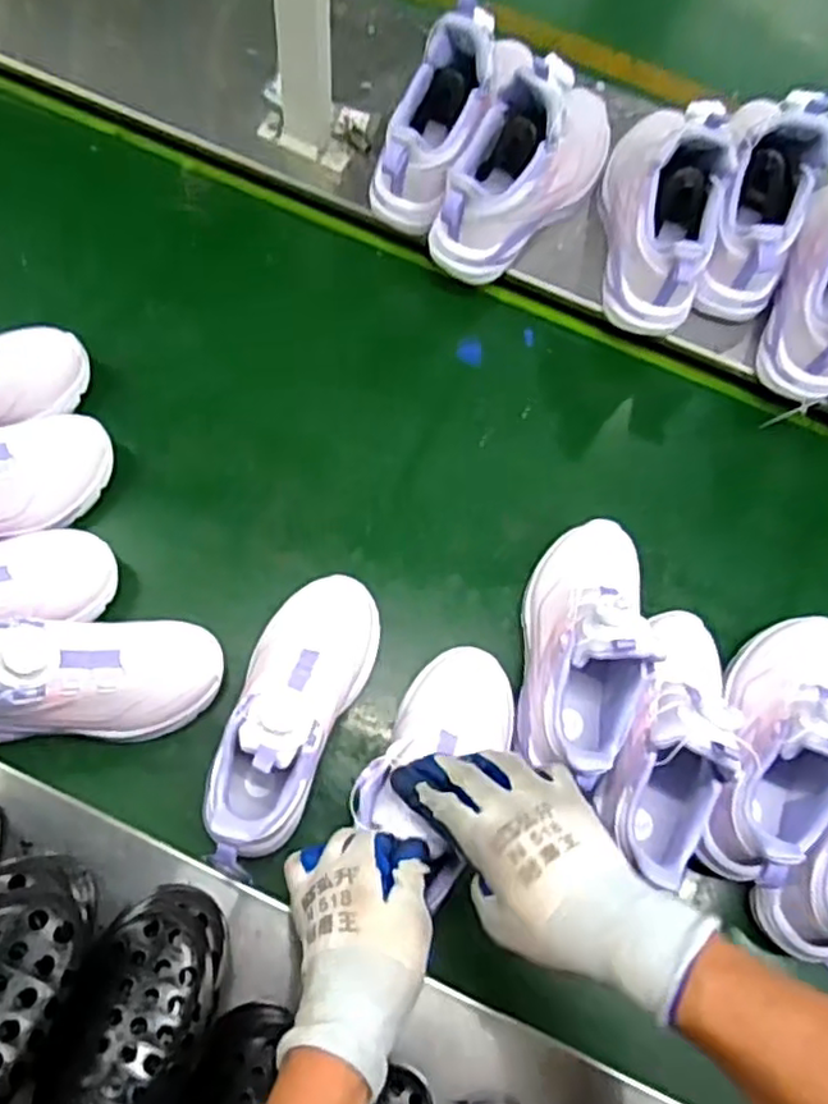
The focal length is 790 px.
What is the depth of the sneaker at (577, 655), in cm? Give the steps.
Edges: (600, 518), (588, 792)
True span across the view ≈ 20.3 cm
Span in pixels = √((600 - 588)² + (792 - 518)²) = 274 px
Depth = focal length · true span / span in pixels = 790 · 20.3 / 274 = 58.5 cm
